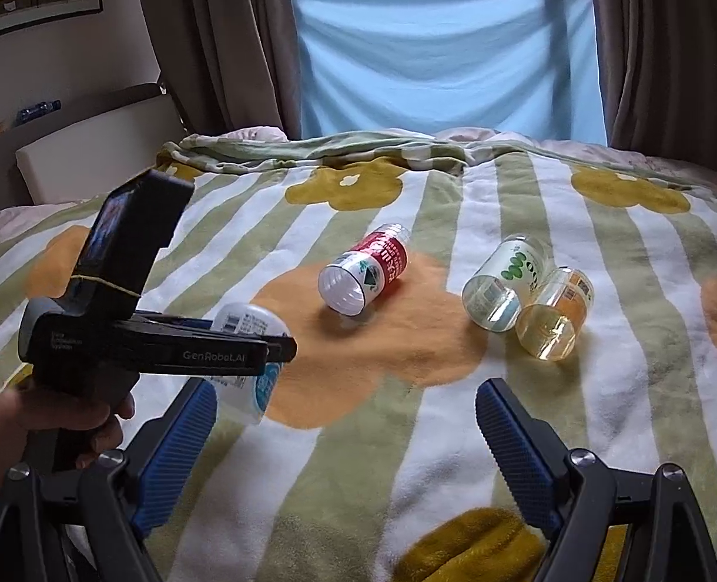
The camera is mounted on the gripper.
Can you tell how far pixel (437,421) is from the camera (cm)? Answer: 25.2 centimetres
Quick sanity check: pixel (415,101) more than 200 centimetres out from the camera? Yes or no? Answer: no
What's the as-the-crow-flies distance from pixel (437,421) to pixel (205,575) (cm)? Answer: 20.0 centimetres
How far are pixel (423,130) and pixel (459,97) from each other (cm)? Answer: 16.9 centimetres
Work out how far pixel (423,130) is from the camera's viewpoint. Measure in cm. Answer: 110.8 centimetres
